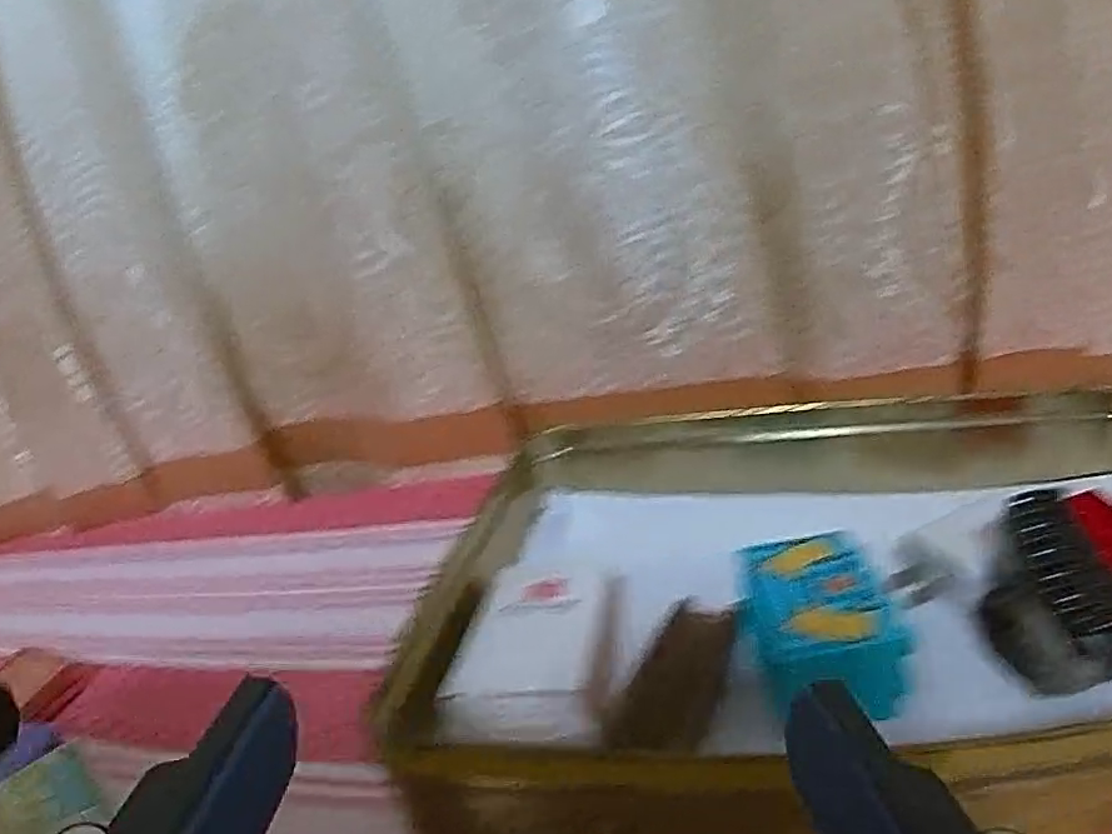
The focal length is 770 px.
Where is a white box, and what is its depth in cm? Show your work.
Position in the image: (532, 668)
Endpoints: (459, 650), (612, 657)
Span in pixels = sqrt((612 - 459)**2 + (657 - 650)**2) = 153 px
Physical span ~ 4.7 cm
Distance from the camera = focal length * physical span / span in pixels = 770 * 4.7 / 153 = 23.7 cm
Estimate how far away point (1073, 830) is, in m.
0.140
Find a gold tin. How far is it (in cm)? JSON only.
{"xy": [629, 820], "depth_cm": 16.6}
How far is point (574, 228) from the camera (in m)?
0.382
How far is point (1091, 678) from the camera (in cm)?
17.2
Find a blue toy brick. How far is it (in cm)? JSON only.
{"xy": [796, 583], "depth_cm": 22.8}
